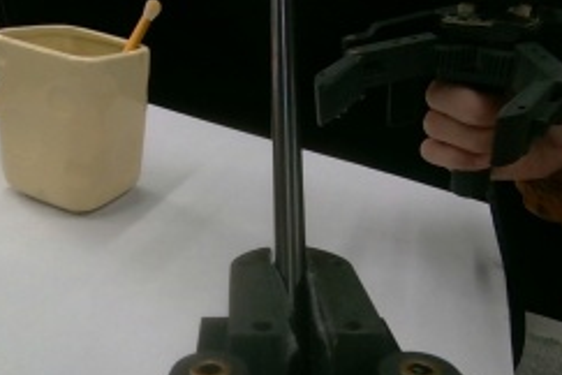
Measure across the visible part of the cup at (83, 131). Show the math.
True size ≈ 13.8 cm
Opposite edges: (74, 27), (91, 209)
Apparent size = sqrt((91 - 74)^2 + (209 - 27)^2) = 183 px
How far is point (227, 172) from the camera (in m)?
0.470
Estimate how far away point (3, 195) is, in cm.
36.2
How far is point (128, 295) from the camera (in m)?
0.294
